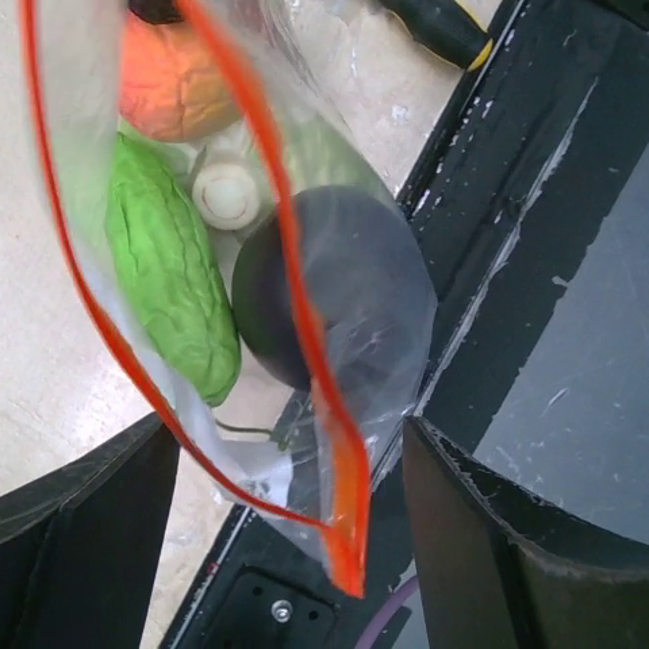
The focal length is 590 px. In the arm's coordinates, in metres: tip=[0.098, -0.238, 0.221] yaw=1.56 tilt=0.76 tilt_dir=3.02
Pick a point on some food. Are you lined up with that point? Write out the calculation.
Food: pixel (169, 277)
Where the gripper would land, going straight down: (268, 339)
Offset right in the picture: about -0.041 m
Offset up in the picture: about 0.037 m
Picture right, in the arm's axes = (cos(yaw), sin(yaw)) = (cos(1.56), sin(1.56)) = (0.011, 1.000)
Picture up, in the arm's axes = (-sin(yaw), cos(yaw)) = (-1.000, 0.011)
Move = offset right * picture right + offset up * picture up = -0.041 * (0.011, 1.000) + 0.037 * (-1.000, 0.011) = (-0.037, -0.041) m
Target = tip + move = (0.098, -0.238) + (-0.037, -0.041) = (0.061, -0.279) m
Distance to move = sqrt((-0.037)^2 + (-0.041)^2) = 0.055 m
Lined up (within 0.02 m)? 0.055 >= 0.02, so no
